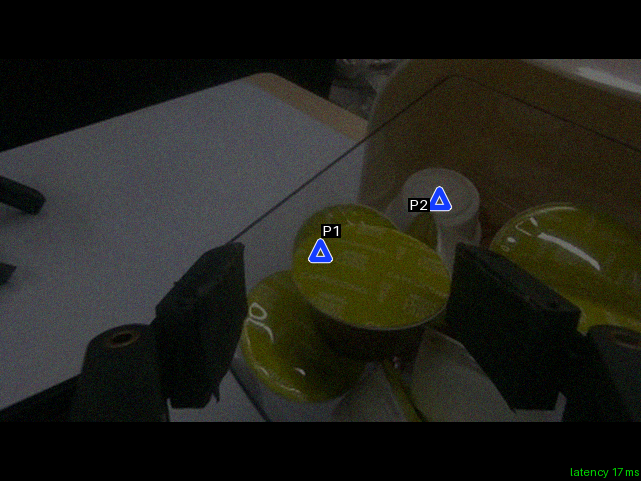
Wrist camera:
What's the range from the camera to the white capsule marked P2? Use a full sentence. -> The white capsule marked P2 lies at roughly 16.4cm from the camera.
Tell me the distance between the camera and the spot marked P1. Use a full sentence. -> The distance from the camera to the spot marked P1 is 12.2cm.
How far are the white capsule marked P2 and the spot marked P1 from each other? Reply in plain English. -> Straight-line distance, the white capsule marked P2 to the spot marked P1: 7.4cm.
